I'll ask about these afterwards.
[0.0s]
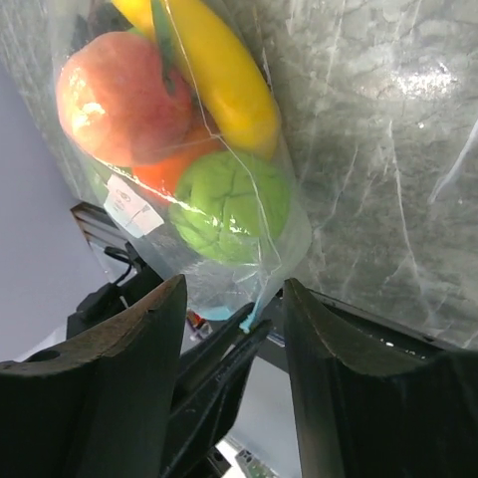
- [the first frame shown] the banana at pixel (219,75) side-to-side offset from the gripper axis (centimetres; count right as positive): -0.9
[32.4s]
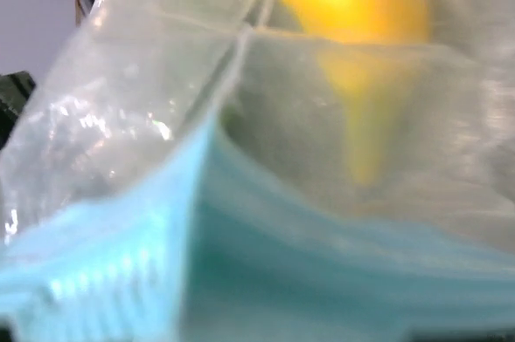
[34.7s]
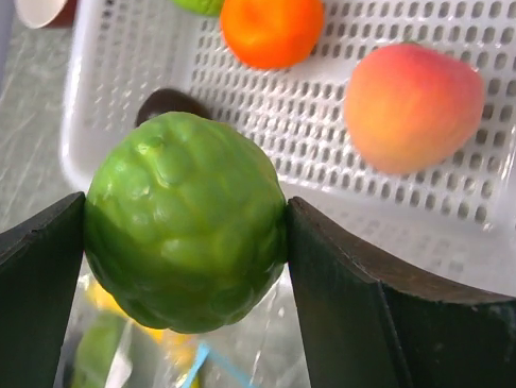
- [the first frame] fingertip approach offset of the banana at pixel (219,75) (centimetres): 11.1
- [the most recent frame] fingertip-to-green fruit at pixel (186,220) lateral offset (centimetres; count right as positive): +0.2
